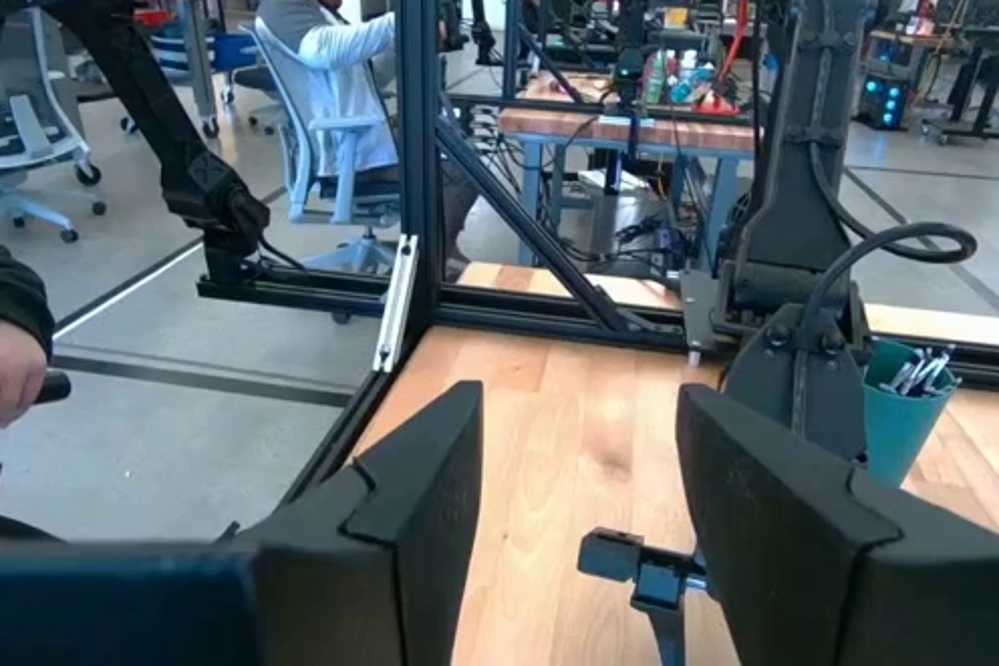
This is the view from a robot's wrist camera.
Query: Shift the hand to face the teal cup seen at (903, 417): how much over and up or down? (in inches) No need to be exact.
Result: 10 inches right and 7 inches down to line up with the teal cup seen at (903, 417).
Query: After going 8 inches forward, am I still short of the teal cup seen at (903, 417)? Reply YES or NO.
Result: YES
